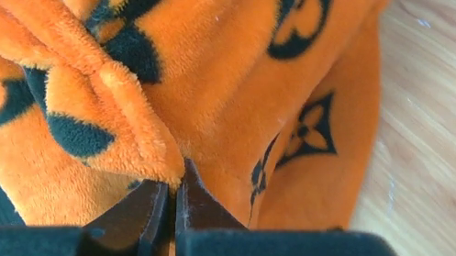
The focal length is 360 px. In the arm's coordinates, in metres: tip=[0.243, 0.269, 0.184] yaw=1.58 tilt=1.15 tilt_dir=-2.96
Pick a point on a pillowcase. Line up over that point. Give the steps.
Pillowcase: at (204, 68)
Spot straight below the gripper: (176, 167)
Gap right in the picture: about 0.016 m
Gap up in the picture: about 0.039 m
Picture right, in the arm's axes = (cos(yaw), sin(yaw)) = (cos(1.58), sin(1.58)) = (-0.009, 1.000)
Picture up, in the arm's axes = (-sin(yaw), cos(yaw)) = (-1.000, -0.009)
Move = gap right * picture right + gap up * picture up = 0.016 * (-0.009, 1.000) + 0.039 * (-1.000, -0.009) = (-0.039, 0.016) m
New position = tip + move = (0.243, 0.269) + (-0.039, 0.016) = (0.204, 0.285) m
Length of the move = sqrt((-0.039)^2 + 0.016^2) = 0.042 m
Already lined up (within 0.02 m)? 0.042 >= 0.02, so no
